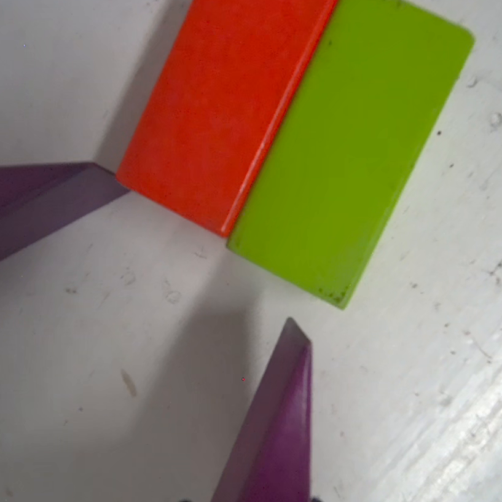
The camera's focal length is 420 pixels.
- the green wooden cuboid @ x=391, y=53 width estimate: 2.9 cm.
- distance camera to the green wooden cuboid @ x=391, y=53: 8.7 cm.
